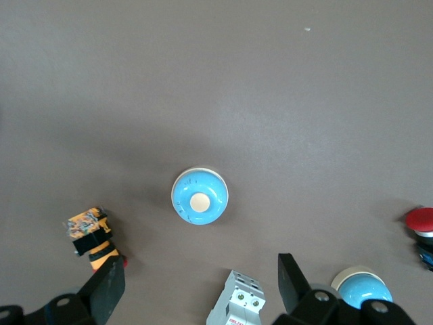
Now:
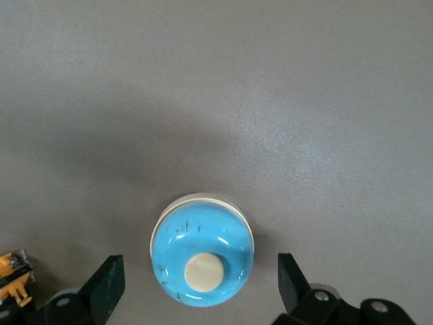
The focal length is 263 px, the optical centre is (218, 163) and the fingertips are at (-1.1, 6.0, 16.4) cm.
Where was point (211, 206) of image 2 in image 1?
[202, 172]
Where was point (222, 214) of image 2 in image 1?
[208, 175]
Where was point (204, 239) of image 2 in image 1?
[199, 186]
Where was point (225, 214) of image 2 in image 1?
[210, 175]
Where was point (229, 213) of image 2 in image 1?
[212, 175]
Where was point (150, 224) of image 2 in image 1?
[170, 185]
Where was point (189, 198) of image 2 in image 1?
[190, 169]
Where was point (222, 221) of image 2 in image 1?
[208, 178]
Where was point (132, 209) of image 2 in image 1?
[159, 178]
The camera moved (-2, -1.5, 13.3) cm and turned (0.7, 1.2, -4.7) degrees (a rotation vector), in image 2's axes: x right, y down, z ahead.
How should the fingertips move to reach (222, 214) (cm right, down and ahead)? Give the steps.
In image 1: (208, 175)
Lens distortion: small
Without the rotation = (208, 175) rotated by (-0.7, -1.2, 4.7) degrees = (201, 177)
Disparity in y = 177 − 214 = -37 px
Pixels from centre = 177 − 163 = 14 px
Depth = (focal length × move down − pixels from centre × move ahead) ÷ disparity = (263 × (-1.5) − 14 × 13.3) ÷ (-37) = (-394.5 − 186.2) ÷ (-37) = -580.7 ÷ (-37) = 15.7 cm
Right of the camera = (x − centre x) × depth ÷ focal length = (222 − 218) × 15.7 ÷ 263 = 0.2 cm
Down from the camera = (y − centre y) × depth ÷ focal length = (214 − 163) × 15.7 ÷ 263 = 3.0 cm
From the fingertips = (right, down, depth) − fingertips = (0.2, 3.0, 15.7) − (-1.1, 6.0, 16.4) = (1.3, -3.0, -0.7) cm
Would the fingertips close on that exact spot? no
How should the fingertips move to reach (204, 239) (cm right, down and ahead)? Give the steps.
In image 1: (199, 186)
Lens distortion: small
Without the rotation = (199, 186) rotated by (-0.7, -1.2, 4.7) degrees = (191, 187)
Disparity in y = 187 − 239 = -52 px
Pixels from centre = 187 − 163 = 24 px
Depth = (focal length × move down − pixels from centre × move ahead) ÷ disparity = (263 × (-1.5) − 24 × 13.3) ÷ (-52) = (-394.5 − 319.2) ÷ (-52) = -713.7 ÷ (-52) = 13.7 cm
Right of the camera = (x − centre x) × depth ÷ focal length = (204 − 218) × 13.7 ÷ 263 = -0.7 cm
Down from the camera = (y − centre y) × depth ÷ focal length = (239 − 163) × 13.7 ÷ 263 = 4.0 cm
From the fingertips = (right, down, depth) − fingertips = (-0.7, 4.0, 13.7) − (-1.1, 6.0, 16.4) = (0.4, -2.0, -2.7) cm
Would the fingertips close on that exact spot? no
